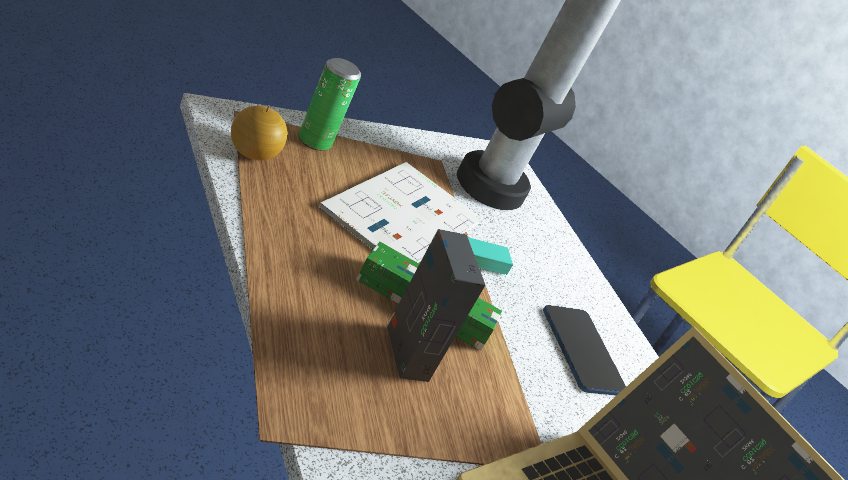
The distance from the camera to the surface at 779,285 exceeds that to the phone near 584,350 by 2.23 m.
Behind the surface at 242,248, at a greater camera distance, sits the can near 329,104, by 0.19 m.
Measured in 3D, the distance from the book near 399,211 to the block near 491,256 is 0.15 m.
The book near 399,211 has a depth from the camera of 1.37 m.
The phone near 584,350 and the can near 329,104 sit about 0.50 m from each other.
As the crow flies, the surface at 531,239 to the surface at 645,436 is 0.44 m.
